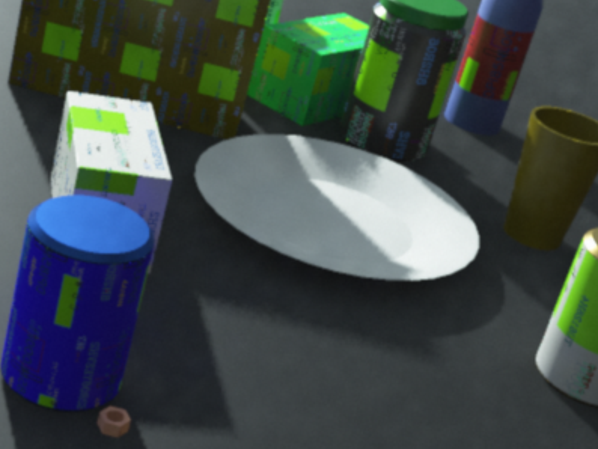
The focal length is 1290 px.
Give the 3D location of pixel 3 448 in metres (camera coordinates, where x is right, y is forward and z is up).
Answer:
(-0.164, 0.715, -0.125)

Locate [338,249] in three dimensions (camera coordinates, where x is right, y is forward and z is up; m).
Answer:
(0.031, 1.021, -0.020)

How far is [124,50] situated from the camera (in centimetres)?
112.9

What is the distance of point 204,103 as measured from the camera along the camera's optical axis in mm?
1147

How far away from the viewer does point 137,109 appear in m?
0.977

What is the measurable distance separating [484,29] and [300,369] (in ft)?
1.822

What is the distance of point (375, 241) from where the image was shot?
1.050 m

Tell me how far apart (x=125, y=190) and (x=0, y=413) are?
0.660ft

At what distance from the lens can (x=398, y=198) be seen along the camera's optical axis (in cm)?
112.4

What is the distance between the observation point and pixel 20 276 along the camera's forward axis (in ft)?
2.412

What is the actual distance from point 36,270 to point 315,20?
637mm

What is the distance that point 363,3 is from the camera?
165.0 centimetres

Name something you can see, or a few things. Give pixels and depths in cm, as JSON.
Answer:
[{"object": "plate", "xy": [336, 207], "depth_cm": 108.8}, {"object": "can", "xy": [76, 302], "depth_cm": 71.8}]

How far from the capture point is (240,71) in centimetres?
113.1

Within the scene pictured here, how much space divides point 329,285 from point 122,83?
0.301 m
